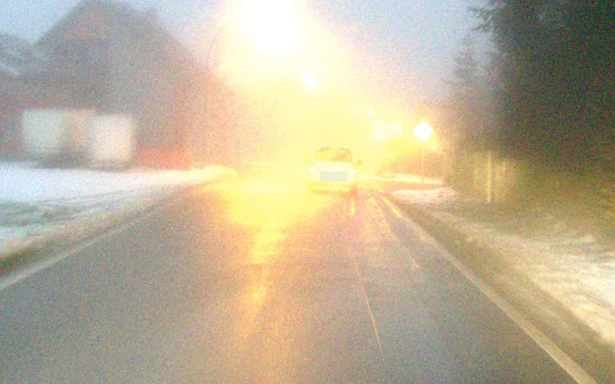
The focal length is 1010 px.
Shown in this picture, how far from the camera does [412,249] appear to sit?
31985 mm

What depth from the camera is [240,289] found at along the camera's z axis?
9961 millimetres

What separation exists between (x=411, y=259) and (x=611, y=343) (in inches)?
970

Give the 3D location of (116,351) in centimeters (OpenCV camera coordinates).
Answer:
(-130, 104, 707)

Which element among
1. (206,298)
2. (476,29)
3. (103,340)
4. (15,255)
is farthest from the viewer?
(476,29)

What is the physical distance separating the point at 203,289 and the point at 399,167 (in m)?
22.5

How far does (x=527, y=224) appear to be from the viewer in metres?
16.2

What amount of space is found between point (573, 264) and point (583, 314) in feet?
9.83

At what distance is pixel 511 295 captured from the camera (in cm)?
959

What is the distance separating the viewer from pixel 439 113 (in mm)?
31688

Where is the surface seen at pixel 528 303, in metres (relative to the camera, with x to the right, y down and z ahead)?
(2.04, 0.98, 9.32)

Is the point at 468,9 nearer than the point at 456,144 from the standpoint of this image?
Yes

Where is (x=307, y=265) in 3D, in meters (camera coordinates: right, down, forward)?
(0.01, 0.80, 11.64)

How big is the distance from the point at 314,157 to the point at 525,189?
12.0 metres

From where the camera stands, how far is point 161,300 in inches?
361

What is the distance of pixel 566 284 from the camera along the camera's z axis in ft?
32.7

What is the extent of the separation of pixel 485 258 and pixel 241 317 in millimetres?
4985

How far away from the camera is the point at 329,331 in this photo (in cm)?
779

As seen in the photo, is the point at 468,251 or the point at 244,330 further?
the point at 468,251

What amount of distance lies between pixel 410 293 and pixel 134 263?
20928mm

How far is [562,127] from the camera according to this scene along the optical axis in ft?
49.8

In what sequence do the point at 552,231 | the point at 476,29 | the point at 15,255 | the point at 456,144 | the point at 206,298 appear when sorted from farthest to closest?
the point at 456,144 > the point at 476,29 > the point at 552,231 > the point at 15,255 > the point at 206,298

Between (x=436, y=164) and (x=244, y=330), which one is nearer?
(x=244, y=330)
